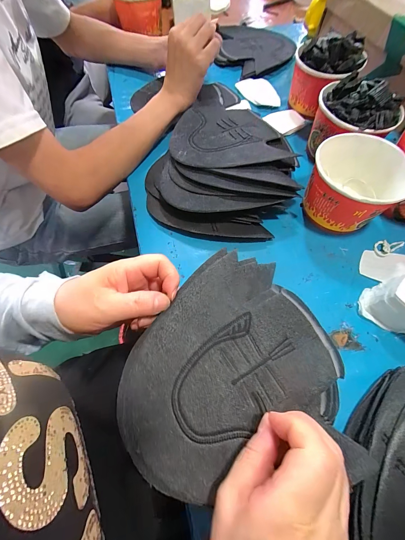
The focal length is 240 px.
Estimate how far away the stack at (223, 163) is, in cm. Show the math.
Opposite edges: (234, 93), (157, 222)
Actual size ≈ 23.6 cm
Size in pixels = √((234 - 157)² + (222 - 93)²) = 150 px
Depth = focal length · actual size / size in pixels = 240 · 23.6 / 150 = 37.8 cm
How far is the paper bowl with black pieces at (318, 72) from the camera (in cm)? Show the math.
Opposite edges: (362, 37), (291, 109)
Actual size ≈ 18.8 cm
Size in pixels = √((362 - 291)² + (109 - 37)²) = 101 px
Depth = focal length · actual size / size in pixels = 240 · 18.8 / 101 = 44.7 cm
